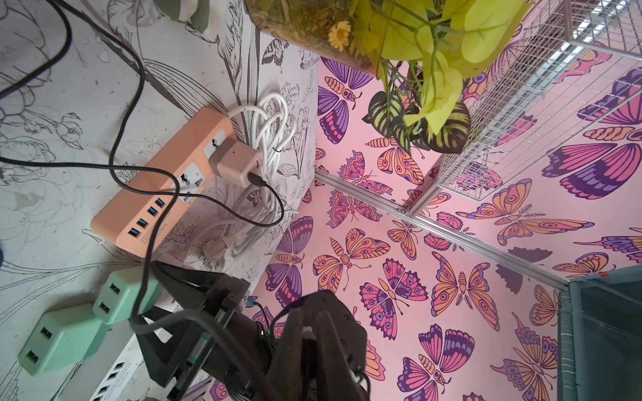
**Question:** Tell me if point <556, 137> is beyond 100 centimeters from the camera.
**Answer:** No

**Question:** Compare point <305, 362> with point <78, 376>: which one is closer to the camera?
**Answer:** Point <305, 362>

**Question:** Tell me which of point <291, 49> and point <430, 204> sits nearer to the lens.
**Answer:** Point <291, 49>

